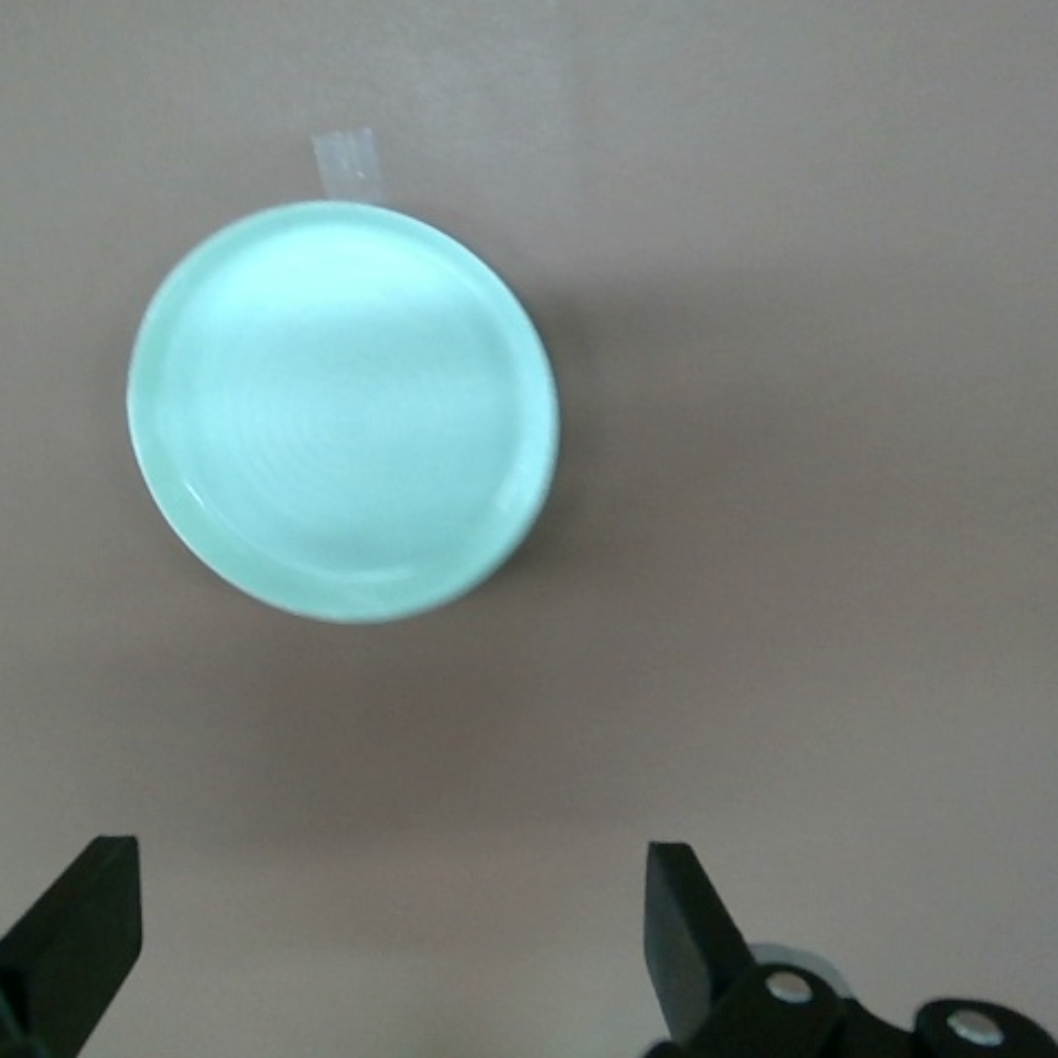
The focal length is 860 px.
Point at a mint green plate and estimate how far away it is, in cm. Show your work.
Location: (346, 421)
Endpoints: (129, 411), (556, 411)
Size in the image = 556 - 129 = 427 px
Physical size ≈ 19.2 cm
Depth = focal length · physical size / size in the image = 860 · 19.2 / 427 = 38.7 cm
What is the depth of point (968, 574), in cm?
42.8
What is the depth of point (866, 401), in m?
0.397
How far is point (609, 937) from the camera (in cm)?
51.4
